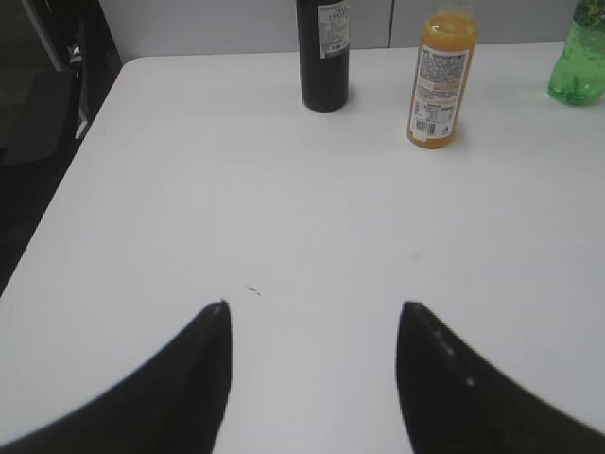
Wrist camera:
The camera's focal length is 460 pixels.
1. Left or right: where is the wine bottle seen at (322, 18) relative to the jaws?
Right.
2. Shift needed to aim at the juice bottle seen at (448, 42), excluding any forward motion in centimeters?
Right by 12.4 cm and up by 7.0 cm.
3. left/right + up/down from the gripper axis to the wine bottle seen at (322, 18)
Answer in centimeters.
Right by 1.3 cm and up by 9.3 cm.
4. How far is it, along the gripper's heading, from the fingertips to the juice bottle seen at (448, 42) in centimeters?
34.8 cm.
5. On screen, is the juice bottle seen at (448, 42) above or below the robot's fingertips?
Above.
